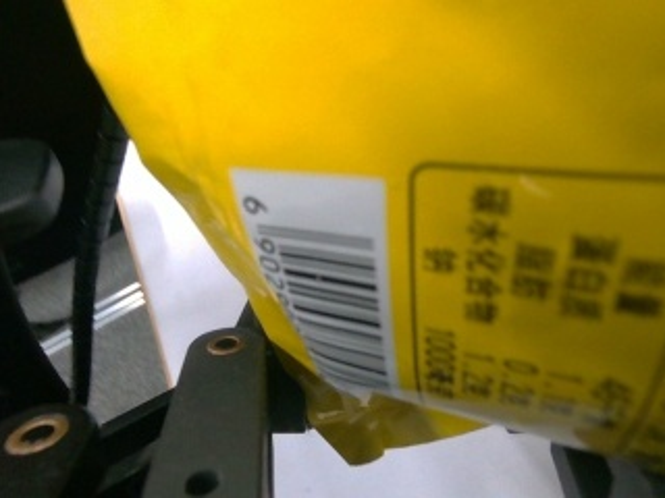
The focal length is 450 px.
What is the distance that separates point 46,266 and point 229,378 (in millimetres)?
1319

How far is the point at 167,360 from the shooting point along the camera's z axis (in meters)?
0.222

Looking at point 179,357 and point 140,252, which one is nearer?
point 179,357

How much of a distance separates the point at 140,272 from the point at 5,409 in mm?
142

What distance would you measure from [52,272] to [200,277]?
1281mm

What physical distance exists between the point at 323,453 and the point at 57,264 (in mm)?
1248

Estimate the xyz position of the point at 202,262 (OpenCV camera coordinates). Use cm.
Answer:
(-7.3, 0.8, 26.1)

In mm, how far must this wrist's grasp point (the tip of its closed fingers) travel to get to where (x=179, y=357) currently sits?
147

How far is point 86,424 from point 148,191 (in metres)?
0.279

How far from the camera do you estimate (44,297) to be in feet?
4.174

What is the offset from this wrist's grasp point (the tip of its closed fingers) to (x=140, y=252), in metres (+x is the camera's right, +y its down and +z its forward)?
(-0.132, -0.005, 0.170)

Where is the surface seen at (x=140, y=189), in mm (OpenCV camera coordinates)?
(-136, -42, 329)

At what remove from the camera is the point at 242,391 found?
0.238 ft

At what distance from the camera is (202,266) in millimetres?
258

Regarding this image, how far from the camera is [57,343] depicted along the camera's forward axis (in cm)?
115.0

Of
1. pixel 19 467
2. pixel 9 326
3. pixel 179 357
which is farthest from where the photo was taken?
pixel 9 326

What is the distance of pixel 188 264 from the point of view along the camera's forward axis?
263 mm

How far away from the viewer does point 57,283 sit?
4.239 ft

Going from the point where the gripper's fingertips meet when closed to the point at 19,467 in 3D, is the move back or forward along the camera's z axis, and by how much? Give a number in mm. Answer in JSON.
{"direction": "back", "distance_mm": 53}

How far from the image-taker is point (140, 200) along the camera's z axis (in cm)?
31.9

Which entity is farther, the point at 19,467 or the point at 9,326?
the point at 9,326

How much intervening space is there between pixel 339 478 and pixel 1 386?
0.249m

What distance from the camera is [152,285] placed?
0.260m

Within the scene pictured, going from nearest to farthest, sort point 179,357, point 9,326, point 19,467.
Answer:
point 19,467
point 179,357
point 9,326

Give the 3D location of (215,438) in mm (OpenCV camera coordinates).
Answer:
(-16, 26, 62)
